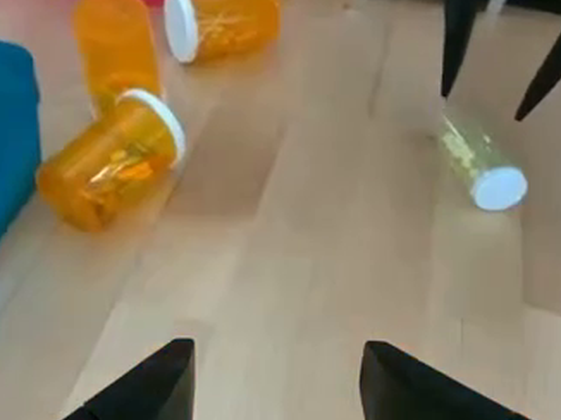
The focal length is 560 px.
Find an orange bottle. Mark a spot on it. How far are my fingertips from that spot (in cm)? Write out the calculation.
Where the fingertips would meet: pixel (282, 369), depth ≈ 11.0 cm
Orange bottle: pixel (112, 24), depth ≈ 28.2 cm
Forward = object depth - fingertip depth = 28.2 - 11.0 = 17.2 cm
Right of the fingertips ≈ -7.0 cm
Down from the fingertips ≈ -14.5 cm
Total distance = √(forward² + right² + down²) = √(17.2² + (-7.0)² + (-14.5)²) = 23.6 cm
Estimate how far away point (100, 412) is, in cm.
7.5
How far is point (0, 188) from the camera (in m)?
0.262
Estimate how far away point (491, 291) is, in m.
0.278
